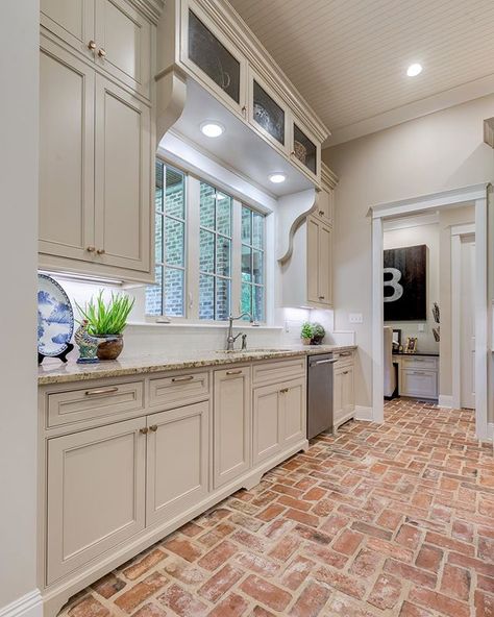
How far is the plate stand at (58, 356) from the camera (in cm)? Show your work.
Edge pixels: (37, 360), (73, 347)
Physical size: about 20.5 cm
Apparent size = sqrt((73 - 37)^2 + (360 - 347)^2) = 38 px
Focal length: about 350 px
Depth = focal length * physical size / apparent size = 350 * 20.5 / 38 = 188.8 cm
